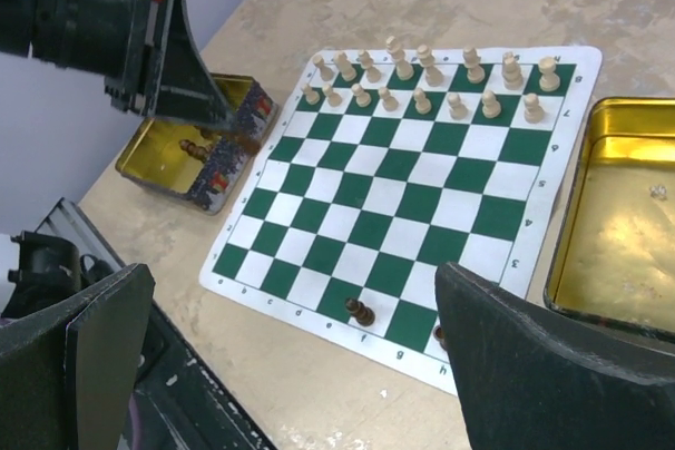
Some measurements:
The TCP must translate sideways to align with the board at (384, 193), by 88 mm to the right.
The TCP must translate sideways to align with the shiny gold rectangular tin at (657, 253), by 256 mm to the right.
